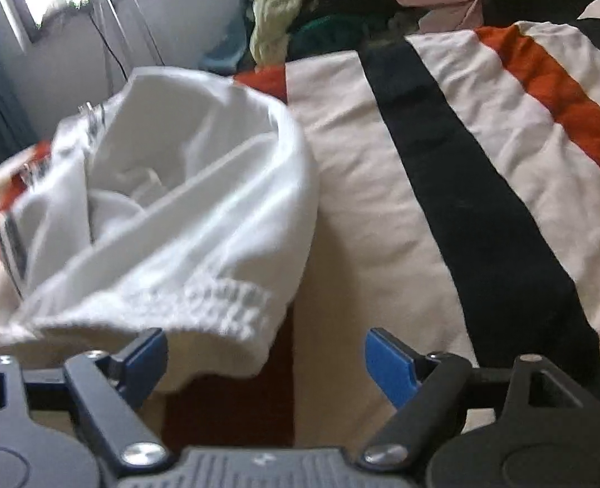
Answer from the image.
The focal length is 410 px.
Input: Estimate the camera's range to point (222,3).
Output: 144.9 cm
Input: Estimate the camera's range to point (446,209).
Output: 33.2 cm
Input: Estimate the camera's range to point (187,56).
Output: 155.9 cm
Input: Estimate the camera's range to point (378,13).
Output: 111.4 cm
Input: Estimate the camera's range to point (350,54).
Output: 60.0 cm
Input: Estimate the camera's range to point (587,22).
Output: 51.4 cm
